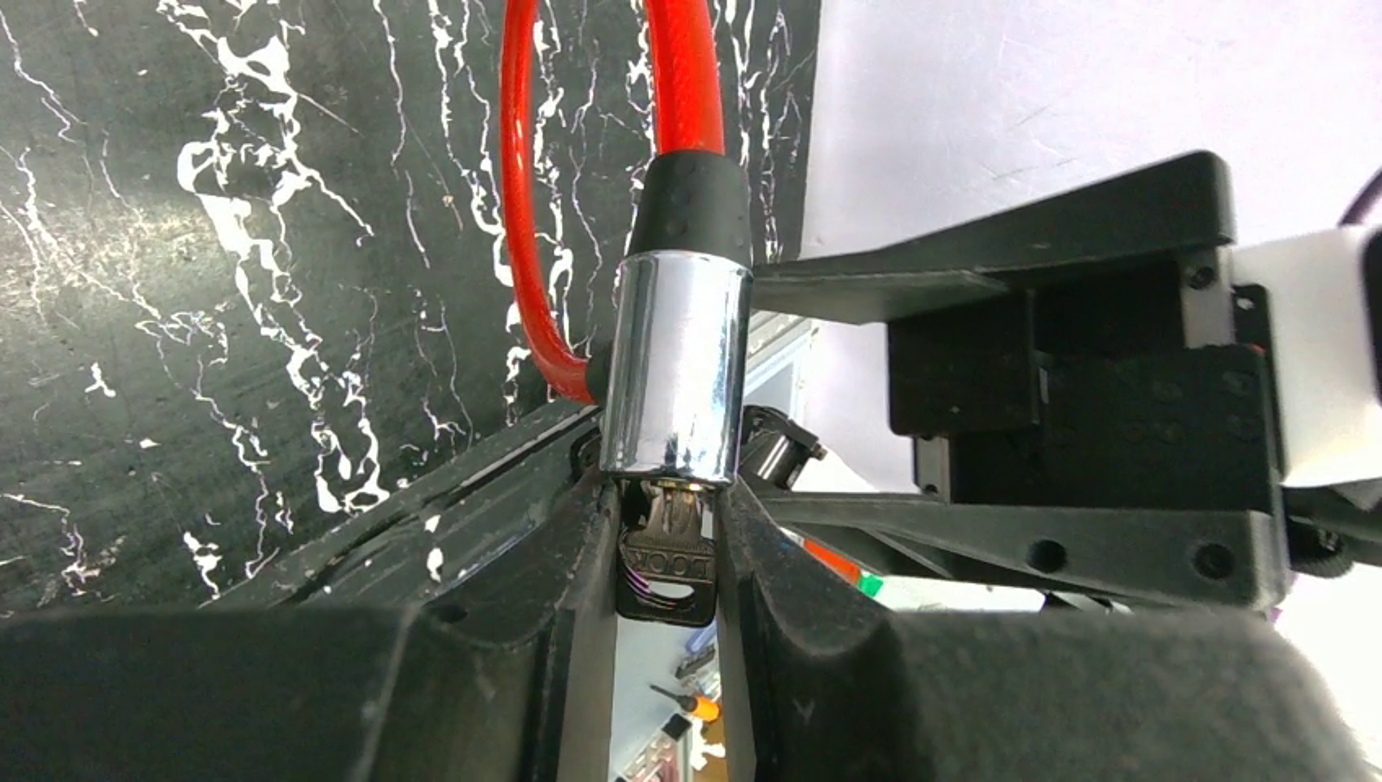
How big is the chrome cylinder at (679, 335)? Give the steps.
True span ~ 3.9 cm
Endpoints: (667, 479), (687, 252)
Span in the image = sqrt((687 - 667)**2 + (479 - 252)**2) = 228 px
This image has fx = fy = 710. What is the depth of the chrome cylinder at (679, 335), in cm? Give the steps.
Depth = focal length * true span / span in the image = 710 * 3.9 / 228 = 12.1 cm
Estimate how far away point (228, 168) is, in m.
0.300
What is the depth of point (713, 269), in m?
0.123
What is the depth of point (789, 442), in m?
0.536
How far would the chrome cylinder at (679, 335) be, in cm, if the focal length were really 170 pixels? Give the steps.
Depth = focal length * true span / span in the image = 170 * 3.9 / 228 = 2.9 cm
